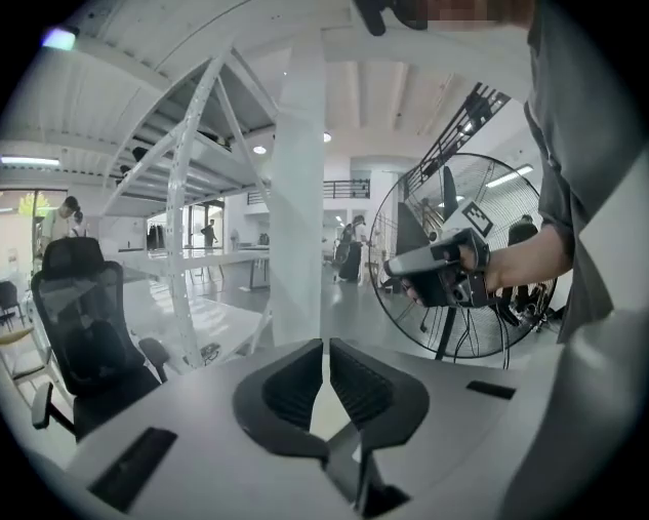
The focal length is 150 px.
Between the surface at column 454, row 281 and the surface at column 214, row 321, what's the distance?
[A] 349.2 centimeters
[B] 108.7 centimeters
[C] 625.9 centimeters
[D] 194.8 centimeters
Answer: [B] 108.7 centimeters
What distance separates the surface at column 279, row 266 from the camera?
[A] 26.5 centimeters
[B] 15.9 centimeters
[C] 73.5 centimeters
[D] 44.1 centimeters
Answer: [C] 73.5 centimeters
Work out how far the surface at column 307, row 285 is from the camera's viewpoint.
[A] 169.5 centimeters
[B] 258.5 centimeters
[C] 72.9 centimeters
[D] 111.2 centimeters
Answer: [C] 72.9 centimeters
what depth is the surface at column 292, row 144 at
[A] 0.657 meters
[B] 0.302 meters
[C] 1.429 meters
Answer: [A] 0.657 meters
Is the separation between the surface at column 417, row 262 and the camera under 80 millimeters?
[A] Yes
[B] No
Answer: [B] No
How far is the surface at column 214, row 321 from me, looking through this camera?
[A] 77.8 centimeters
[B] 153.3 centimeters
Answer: [A] 77.8 centimeters
